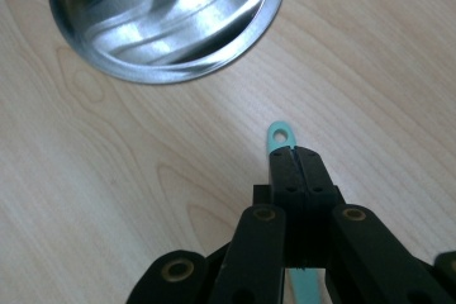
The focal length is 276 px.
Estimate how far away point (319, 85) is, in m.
0.158
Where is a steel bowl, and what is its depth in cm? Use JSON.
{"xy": [166, 39], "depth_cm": 16.1}
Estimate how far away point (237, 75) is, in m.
0.159
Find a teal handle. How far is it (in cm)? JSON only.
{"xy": [281, 137], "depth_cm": 15.4}
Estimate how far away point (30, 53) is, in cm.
16.3
